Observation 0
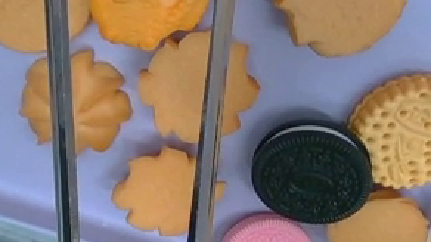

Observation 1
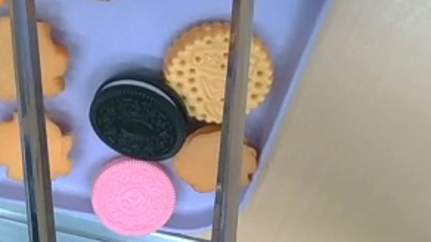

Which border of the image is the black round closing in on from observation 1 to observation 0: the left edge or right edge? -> right edge
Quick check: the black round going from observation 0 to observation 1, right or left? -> left
